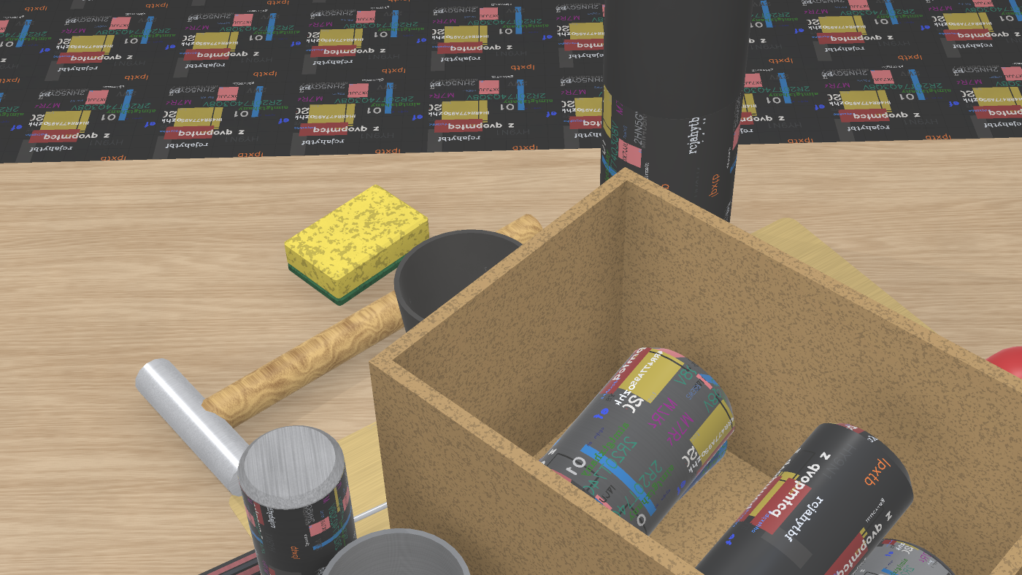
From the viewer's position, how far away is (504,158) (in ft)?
3.668

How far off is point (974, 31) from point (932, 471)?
6.863 ft

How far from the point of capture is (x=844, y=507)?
2.372ft

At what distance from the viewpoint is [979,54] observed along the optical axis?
2.651m

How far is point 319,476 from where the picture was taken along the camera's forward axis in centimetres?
73.1

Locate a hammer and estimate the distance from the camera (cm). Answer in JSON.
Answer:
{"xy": [271, 379], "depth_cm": 92.8}

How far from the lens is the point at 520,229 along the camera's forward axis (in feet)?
3.353

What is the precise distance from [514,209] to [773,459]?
0.968 ft

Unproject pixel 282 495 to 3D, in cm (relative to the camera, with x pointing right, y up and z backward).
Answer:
(-11.1, -10.1, -72.3)

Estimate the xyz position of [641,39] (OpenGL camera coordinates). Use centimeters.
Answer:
(7.6, 14.4, -86.4)

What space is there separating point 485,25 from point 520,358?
6.518 ft

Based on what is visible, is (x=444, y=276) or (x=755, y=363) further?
(x=444, y=276)

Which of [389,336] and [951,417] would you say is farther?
[389,336]

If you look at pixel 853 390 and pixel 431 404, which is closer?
pixel 431 404

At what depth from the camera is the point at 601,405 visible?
0.758 meters

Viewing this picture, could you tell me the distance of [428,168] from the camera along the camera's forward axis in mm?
1112

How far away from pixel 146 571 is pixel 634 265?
33.2cm

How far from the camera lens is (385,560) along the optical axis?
2.565 feet

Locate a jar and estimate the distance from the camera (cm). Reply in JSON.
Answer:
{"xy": [644, 436], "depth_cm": 74.0}
